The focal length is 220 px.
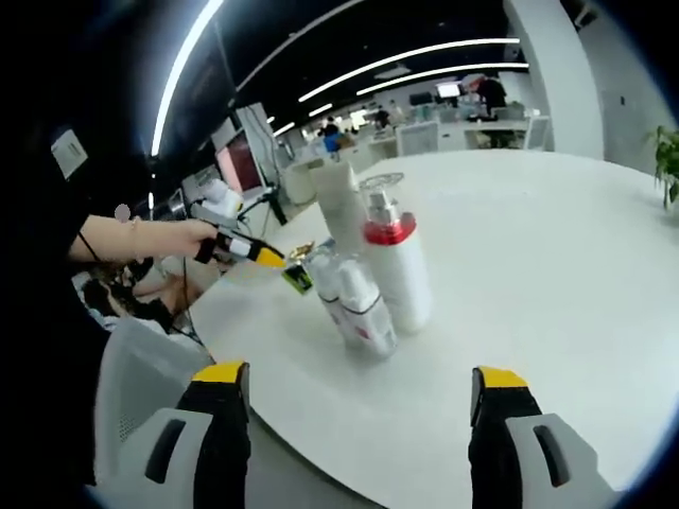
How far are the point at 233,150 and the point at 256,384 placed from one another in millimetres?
791

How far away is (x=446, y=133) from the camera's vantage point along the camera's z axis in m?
1.870

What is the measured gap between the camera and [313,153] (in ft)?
10.573

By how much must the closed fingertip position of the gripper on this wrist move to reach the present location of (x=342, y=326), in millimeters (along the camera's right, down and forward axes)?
(-22, 7, 92)

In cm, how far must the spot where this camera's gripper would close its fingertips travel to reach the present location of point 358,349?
12.4

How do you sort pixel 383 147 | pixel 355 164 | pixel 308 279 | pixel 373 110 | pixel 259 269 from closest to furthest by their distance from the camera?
pixel 308 279 < pixel 259 269 < pixel 383 147 < pixel 355 164 < pixel 373 110

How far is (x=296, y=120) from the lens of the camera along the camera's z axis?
15.429 ft

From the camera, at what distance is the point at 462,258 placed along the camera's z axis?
0.308 metres

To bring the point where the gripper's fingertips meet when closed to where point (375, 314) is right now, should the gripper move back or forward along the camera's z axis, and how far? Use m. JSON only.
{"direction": "forward", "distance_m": 0.058}

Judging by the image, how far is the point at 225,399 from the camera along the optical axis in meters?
0.066

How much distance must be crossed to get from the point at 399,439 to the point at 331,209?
218 millimetres

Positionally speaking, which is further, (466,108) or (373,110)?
(373,110)

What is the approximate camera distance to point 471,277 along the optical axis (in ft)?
0.889

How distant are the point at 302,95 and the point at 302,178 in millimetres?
2841

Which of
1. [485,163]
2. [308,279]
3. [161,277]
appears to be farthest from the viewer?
[161,277]

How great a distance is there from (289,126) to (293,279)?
5.755 m

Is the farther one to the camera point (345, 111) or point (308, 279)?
point (345, 111)

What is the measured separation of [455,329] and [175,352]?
1.309 feet

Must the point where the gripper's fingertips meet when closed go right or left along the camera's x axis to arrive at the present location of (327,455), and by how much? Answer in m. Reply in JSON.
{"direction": "left", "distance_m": 0.035}

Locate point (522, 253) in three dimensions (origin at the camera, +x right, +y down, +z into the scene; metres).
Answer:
(0.252, -0.015, 0.264)

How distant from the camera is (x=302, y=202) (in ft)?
12.634

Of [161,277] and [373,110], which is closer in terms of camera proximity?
[161,277]

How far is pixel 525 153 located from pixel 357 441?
42.69 inches

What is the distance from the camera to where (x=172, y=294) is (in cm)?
119.9

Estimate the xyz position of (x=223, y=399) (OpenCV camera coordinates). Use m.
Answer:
(-0.052, 0.054, 0.066)

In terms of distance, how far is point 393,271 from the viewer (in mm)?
187

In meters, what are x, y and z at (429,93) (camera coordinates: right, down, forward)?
(1.778, -3.988, 3.913)
